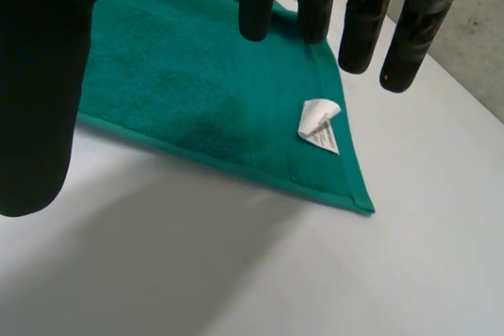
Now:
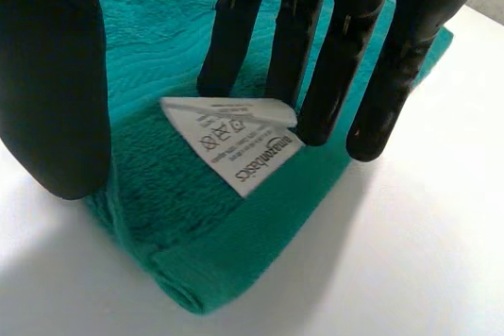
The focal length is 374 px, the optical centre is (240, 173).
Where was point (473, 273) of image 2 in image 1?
out of view
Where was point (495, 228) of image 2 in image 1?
out of view
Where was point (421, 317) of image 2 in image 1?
out of view
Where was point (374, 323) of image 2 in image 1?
out of view
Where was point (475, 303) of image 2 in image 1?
out of view
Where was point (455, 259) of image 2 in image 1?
out of view
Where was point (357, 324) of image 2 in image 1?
out of view
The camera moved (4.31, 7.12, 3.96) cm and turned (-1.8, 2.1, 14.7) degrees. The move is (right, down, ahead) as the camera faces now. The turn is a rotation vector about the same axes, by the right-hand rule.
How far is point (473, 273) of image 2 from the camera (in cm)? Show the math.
In image 1: out of view, so can't triangulate
Depth by eye ≈ 17.7 cm
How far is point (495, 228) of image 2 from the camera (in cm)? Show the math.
In image 1: out of view, so can't triangulate
Depth by eye ≈ 20.2 cm
